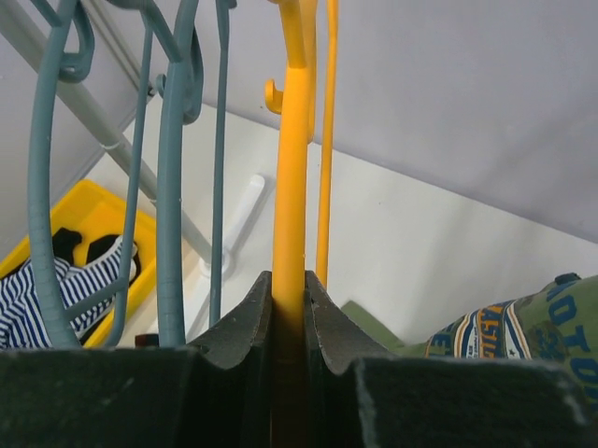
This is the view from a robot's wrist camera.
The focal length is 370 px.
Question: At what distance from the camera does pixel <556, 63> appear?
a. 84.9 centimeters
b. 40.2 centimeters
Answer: b.

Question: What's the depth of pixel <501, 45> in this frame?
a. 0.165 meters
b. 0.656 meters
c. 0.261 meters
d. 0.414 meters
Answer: d.

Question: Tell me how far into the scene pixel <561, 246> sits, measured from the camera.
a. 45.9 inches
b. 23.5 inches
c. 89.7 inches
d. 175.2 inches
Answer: b.

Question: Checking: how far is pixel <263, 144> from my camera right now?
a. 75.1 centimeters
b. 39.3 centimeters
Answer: a.

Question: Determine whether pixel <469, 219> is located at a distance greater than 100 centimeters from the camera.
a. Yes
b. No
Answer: b.

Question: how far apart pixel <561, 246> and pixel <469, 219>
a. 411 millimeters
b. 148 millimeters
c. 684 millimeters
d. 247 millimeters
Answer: b.

